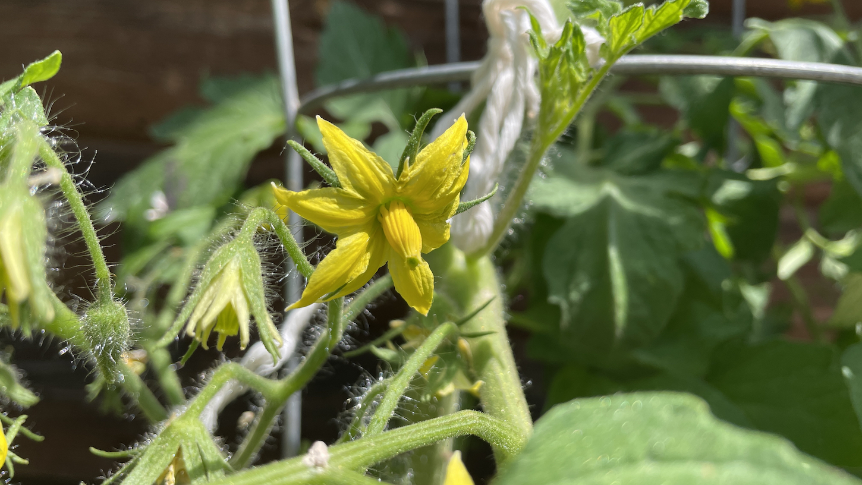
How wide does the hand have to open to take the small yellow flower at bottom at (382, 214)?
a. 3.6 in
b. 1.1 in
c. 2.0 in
b
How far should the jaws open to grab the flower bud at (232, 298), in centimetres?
0.9 cm
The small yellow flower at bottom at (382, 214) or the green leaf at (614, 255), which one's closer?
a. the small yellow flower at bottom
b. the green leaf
a
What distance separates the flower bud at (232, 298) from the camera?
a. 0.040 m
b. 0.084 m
b
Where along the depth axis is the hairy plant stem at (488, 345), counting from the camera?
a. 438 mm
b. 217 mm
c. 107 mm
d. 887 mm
c
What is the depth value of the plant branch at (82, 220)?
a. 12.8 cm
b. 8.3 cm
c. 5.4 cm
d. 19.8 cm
b
